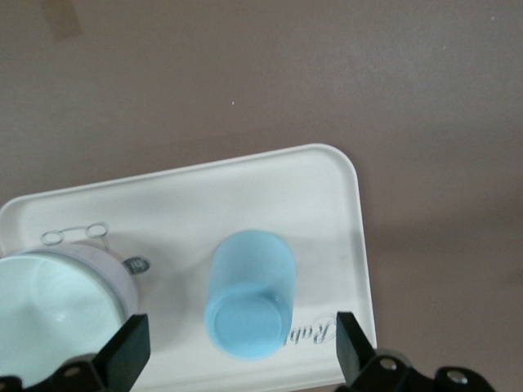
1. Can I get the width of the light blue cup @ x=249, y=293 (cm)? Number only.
5.8
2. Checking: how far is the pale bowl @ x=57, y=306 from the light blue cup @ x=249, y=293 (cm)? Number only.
19.0
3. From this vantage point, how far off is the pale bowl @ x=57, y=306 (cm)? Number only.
27.1
